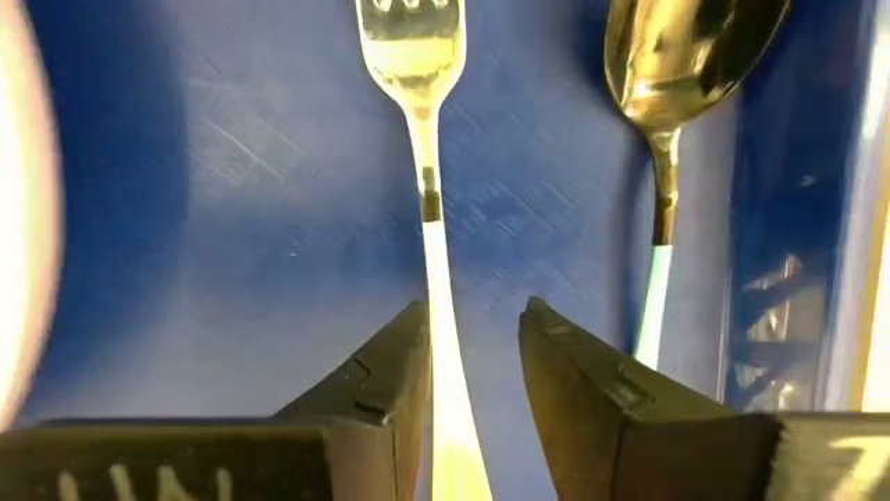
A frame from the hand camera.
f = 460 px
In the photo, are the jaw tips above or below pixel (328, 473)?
The jaw tips appear above pixel (328, 473) in the photo.
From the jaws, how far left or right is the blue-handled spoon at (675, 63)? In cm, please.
Just about 4.4 cm to the right.
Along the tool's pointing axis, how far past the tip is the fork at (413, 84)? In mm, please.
23 mm ahead.
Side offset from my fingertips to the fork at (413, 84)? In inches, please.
Just about 0.7 in to the left.
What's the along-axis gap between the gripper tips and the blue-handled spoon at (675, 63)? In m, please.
0.018 m in the pointing direction.
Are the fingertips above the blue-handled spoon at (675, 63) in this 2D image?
No.
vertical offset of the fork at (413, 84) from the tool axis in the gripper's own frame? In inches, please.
Move 2.2 in up.
